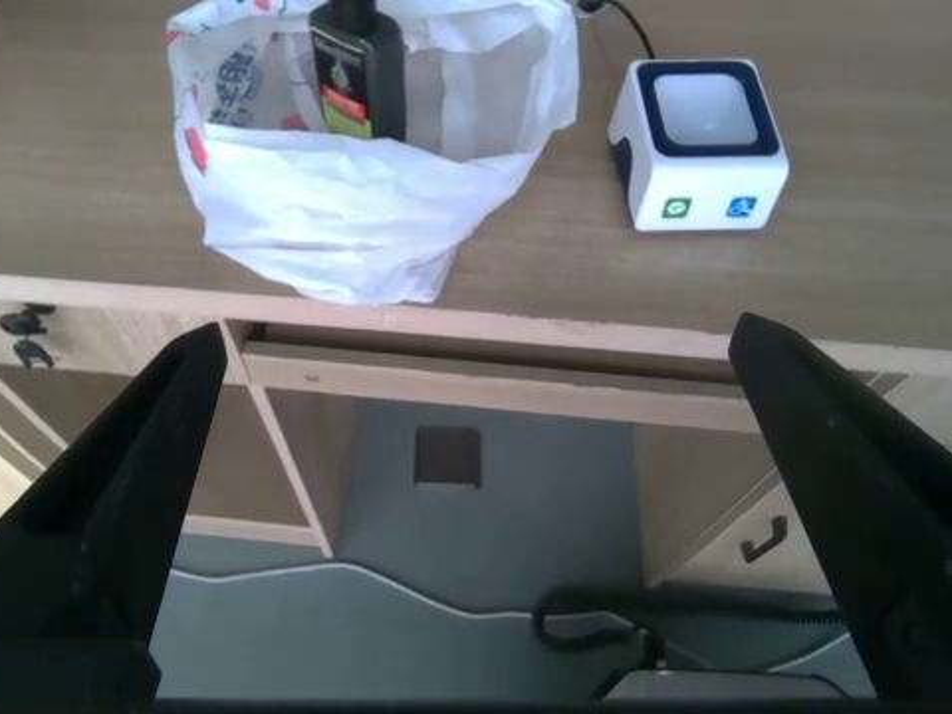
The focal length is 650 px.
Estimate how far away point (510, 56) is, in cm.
50.2
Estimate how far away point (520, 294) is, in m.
0.422
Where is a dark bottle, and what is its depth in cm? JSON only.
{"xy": [359, 48], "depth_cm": 41.5}
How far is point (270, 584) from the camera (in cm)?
102.4
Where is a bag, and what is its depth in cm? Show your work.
Pixel: (342, 211)
Endpoints: (177, 152), (540, 152)
Span in pixels = 540 - 177 = 363 px
Real span ≈ 22.1 cm
Depth = focal length * real span / span in pixels = 650 * 22.1 / 363 = 39.6 cm
